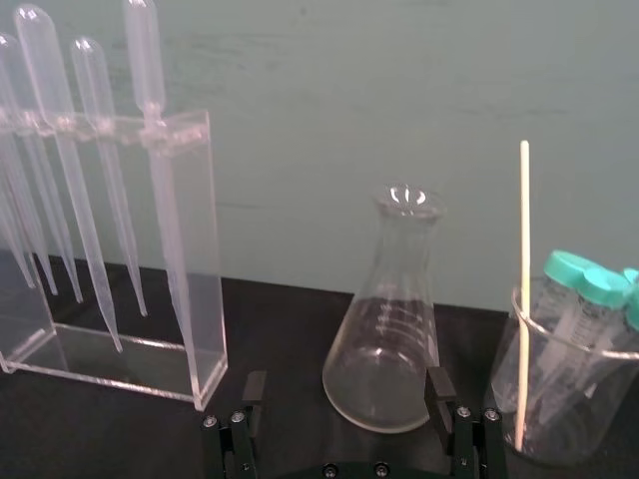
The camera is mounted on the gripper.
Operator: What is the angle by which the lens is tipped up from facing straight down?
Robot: 63°.
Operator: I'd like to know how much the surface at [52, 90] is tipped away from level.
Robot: 84°.
